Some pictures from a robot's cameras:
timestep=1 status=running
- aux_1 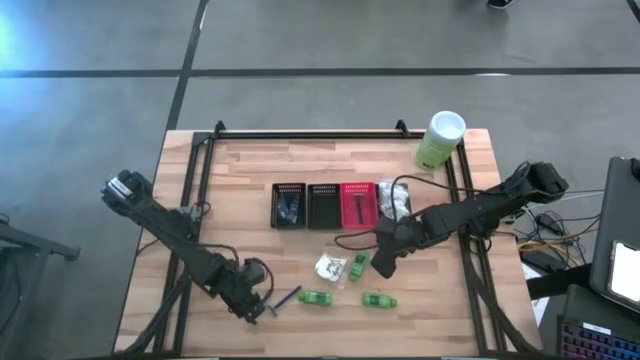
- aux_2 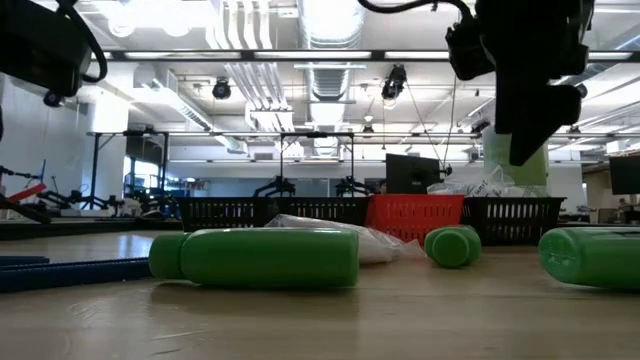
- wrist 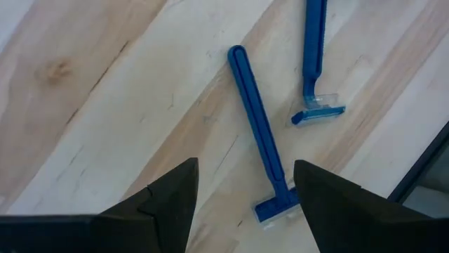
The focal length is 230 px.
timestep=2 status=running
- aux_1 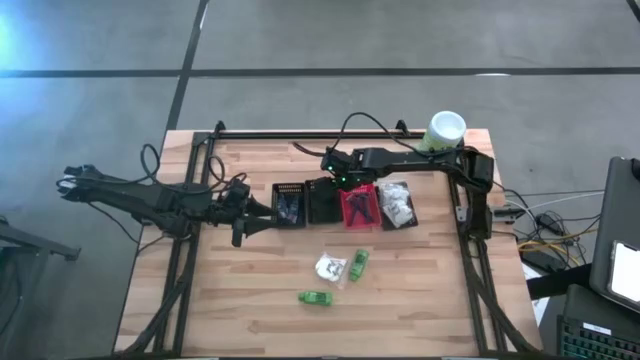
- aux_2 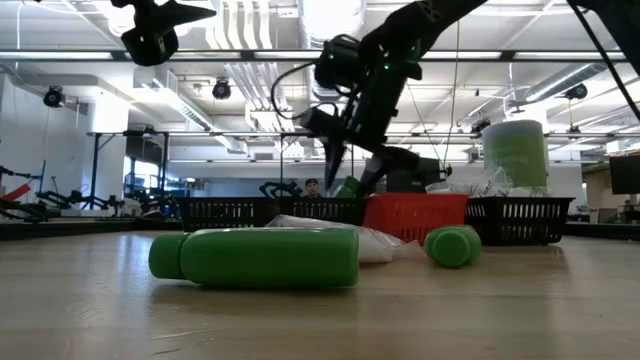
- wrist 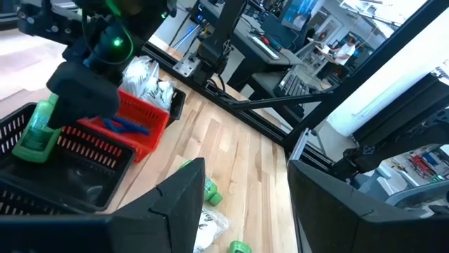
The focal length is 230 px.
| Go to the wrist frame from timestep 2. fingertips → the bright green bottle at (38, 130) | 31 centimeters |
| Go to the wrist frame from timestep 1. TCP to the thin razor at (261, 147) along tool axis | 3 centimeters |
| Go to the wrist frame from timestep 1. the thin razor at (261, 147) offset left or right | Right: 1 centimeter |
